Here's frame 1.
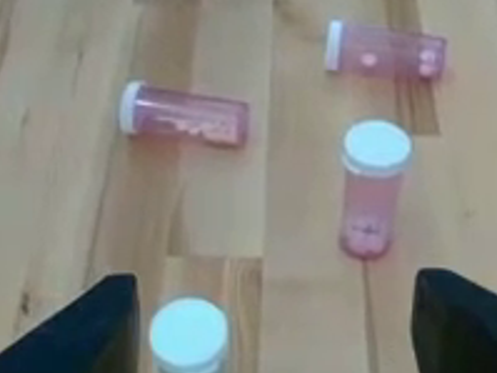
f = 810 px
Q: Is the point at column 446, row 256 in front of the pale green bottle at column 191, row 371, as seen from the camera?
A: Nope
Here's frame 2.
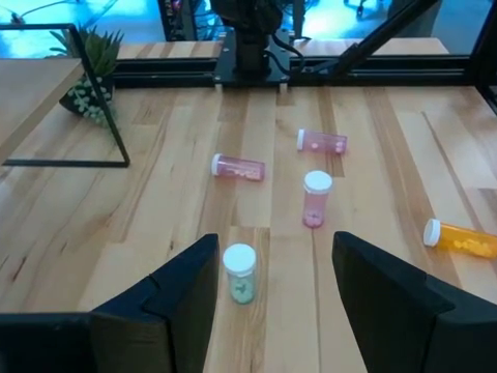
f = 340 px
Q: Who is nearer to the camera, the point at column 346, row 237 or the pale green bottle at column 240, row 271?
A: The point at column 346, row 237
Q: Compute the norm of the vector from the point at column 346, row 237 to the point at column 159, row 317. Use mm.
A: 63 mm
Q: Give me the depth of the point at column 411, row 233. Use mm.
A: 350 mm
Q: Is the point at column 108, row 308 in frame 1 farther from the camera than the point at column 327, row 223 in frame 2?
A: Nope
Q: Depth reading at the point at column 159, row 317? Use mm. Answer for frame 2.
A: 57 mm
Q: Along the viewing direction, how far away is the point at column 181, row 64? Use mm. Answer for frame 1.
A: 459 mm
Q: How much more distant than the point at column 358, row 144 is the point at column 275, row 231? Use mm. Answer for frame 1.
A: 51 mm
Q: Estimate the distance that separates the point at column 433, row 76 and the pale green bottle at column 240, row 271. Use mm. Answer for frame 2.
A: 482 mm
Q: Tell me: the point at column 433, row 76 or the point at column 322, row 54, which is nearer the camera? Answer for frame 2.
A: The point at column 433, row 76
